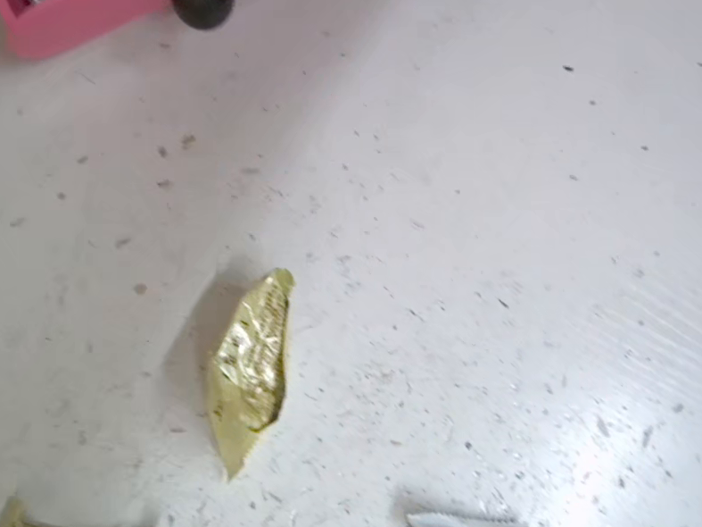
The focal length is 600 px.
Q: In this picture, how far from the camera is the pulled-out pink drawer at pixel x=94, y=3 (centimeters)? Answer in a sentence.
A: The pulled-out pink drawer at pixel x=94, y=3 sits 26.3 cm from the camera.
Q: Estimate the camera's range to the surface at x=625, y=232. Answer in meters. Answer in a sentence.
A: From where the picture was taken, the surface at x=625, y=232 is about 0.324 m away.
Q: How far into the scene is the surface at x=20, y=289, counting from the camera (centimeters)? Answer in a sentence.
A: Measured from the camera, the surface at x=20, y=289 is 27.3 cm away.
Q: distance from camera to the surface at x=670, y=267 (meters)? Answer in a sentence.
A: The surface at x=670, y=267 has a depth from the camera of 0.322 m.
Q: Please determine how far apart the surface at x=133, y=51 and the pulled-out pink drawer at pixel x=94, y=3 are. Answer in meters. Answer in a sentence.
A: distance from the surface at x=133, y=51 to the pulled-out pink drawer at pixel x=94, y=3 is roughly 0.053 m
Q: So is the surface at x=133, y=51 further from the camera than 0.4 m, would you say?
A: No
